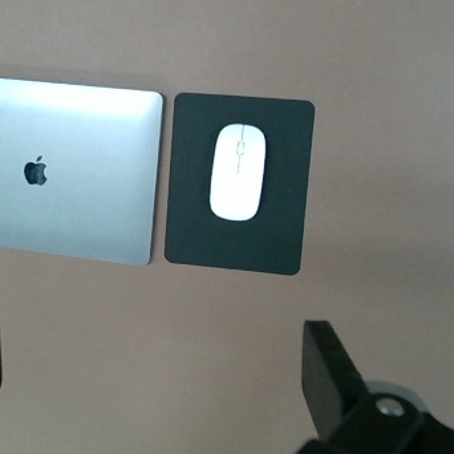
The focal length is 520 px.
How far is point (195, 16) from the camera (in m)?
0.60
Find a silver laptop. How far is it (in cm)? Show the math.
Location: (36, 166)
Endpoints: (30, 248), (45, 83)
Apparent size = √((45 - 30)² + (248 - 83)²) = 166 px
Actual size ≈ 20.7 cm
Depth = focal length × actual size / apparent size = 520 × 20.7 / 166 = 64.8 cm
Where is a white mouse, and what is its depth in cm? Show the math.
Location: (239, 148)
Endpoints: (232, 219), (243, 125)
Apparent size = √((243 - 232)² + (219 - 125)²) = 95 px
Actual size ≈ 11.1 cm
Depth = focal length × actual size / apparent size = 520 × 11.1 / 95 = 60.8 cm
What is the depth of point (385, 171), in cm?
59.0
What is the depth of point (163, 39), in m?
0.61
